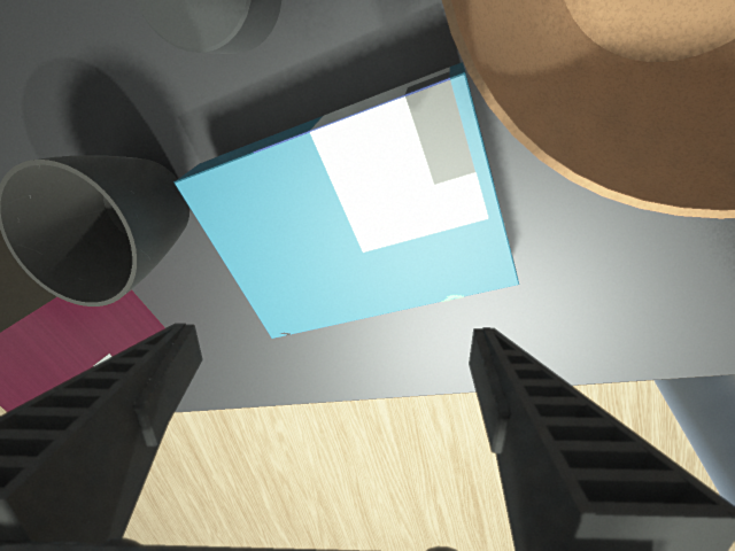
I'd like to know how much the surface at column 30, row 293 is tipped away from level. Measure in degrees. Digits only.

90

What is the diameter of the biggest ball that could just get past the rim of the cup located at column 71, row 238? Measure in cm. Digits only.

6.0

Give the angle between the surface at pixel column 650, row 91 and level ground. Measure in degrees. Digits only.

47

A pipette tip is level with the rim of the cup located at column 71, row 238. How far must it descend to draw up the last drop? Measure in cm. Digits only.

4.8

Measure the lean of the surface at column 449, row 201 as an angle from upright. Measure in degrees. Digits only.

81

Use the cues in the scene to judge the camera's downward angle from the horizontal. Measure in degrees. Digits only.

62

